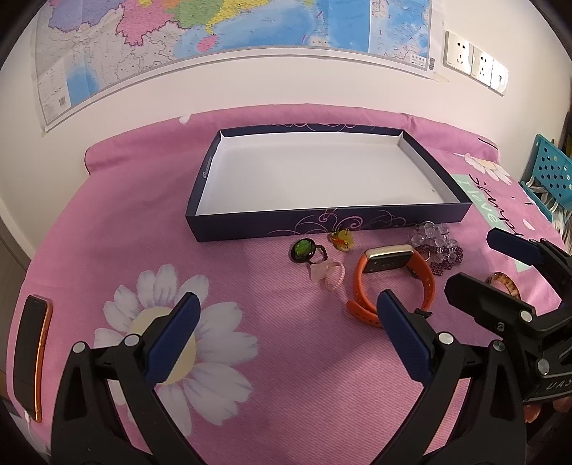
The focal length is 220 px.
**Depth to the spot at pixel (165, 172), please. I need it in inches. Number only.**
11.1

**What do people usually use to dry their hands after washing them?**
A towel

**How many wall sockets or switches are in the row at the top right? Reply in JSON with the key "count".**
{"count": 3}

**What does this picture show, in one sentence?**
It shows black gripper parts over a pink flowered table that holds an empty shallow box and a small group of trinkets.

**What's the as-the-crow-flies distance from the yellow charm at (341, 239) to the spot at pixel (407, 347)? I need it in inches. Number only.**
4.5

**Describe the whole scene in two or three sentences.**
A table with a pink floral cover stands against a pale wall with a colourful map on it. An open, shallow box sits near the back, with a few small trinkets and bands lying in front of it. Black gripper parts reach in from the bottom and right, and a phone-like object lies at the left edge.

